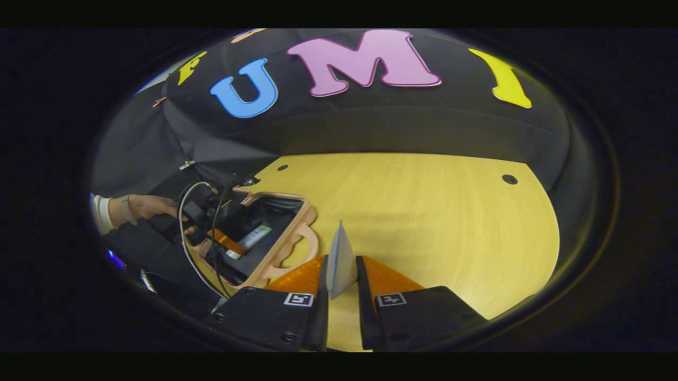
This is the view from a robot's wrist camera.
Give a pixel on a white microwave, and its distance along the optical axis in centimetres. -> White microwave not visible
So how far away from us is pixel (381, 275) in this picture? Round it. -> ~10 centimetres
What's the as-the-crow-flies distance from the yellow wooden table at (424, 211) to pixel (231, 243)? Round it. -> ~45 centimetres
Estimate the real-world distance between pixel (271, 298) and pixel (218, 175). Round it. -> ~86 centimetres
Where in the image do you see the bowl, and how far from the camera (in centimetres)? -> Not found
